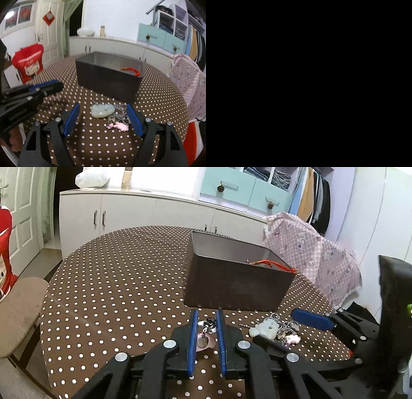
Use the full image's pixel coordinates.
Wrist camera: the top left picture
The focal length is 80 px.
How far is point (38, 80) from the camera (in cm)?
19.6
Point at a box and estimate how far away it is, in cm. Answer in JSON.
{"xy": [109, 79], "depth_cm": 14.7}
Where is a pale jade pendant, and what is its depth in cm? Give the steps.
Location: (102, 111)
Edges: (90, 111), (114, 111)
Span in the image = 114 − 90 = 24 px
Real span ≈ 4.1 cm
Depth = focal length × real span / span in the image = 80 × 4.1 / 24 = 13.7 cm
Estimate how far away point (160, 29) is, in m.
0.614
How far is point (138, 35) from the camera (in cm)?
79.2
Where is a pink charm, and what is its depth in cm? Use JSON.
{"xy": [121, 125], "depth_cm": 11.3}
